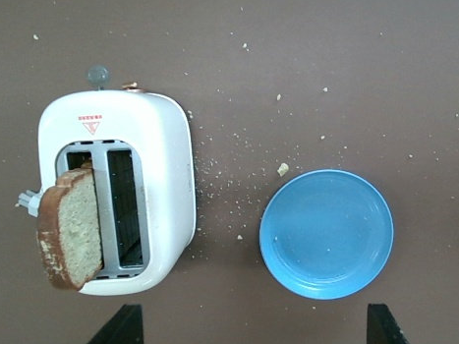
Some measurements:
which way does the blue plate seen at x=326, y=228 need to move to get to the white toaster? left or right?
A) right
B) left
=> B
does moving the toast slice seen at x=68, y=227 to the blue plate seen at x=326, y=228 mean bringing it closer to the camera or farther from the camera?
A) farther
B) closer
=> A
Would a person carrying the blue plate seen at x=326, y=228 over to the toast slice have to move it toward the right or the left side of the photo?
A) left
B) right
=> A
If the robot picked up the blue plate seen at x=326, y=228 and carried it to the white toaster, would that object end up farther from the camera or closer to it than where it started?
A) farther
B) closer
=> B
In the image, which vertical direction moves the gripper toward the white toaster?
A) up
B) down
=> A
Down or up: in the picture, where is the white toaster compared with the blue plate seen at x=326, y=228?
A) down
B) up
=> B
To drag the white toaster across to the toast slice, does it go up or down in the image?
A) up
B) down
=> B
